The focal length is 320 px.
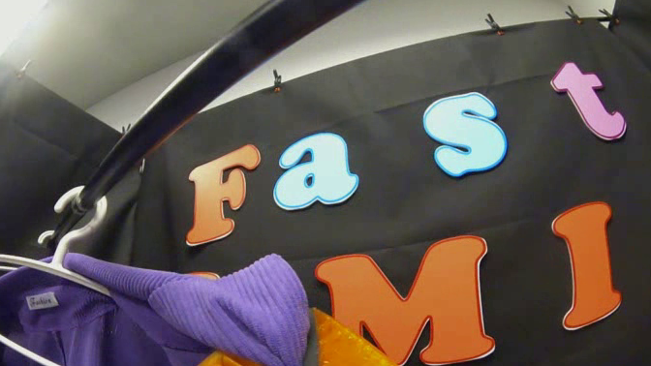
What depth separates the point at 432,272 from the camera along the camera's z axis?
614mm

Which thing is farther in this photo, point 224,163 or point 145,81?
point 145,81

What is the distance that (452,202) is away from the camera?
662 millimetres

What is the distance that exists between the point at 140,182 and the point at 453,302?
49.18 inches

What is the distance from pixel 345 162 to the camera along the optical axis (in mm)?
822

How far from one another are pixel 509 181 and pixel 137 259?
122.3cm

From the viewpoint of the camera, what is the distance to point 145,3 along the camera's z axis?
1.451m

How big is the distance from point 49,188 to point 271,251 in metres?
0.825

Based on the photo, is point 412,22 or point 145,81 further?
point 145,81

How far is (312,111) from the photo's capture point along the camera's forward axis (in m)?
0.952

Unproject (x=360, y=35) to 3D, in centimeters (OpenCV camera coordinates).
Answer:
(23.0, -97.2, 162.4)

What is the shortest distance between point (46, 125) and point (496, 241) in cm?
147.7

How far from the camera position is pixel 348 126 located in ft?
2.864

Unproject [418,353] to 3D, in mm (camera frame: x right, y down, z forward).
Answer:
(205, 404, 541)

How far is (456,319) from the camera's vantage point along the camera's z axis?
0.546 meters

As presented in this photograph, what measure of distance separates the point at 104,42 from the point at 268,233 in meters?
2.153

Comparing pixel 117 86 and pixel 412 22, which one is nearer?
pixel 412 22

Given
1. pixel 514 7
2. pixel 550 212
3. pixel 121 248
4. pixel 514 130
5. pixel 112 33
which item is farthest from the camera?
pixel 112 33

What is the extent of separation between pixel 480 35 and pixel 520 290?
2.837 feet

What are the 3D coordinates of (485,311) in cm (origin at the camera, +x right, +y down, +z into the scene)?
(33.8, 29.7, 52.8)

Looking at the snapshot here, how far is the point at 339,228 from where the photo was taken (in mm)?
747

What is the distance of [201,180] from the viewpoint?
3.323 feet

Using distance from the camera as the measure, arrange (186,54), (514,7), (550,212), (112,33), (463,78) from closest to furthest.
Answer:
(550,212)
(463,78)
(514,7)
(112,33)
(186,54)
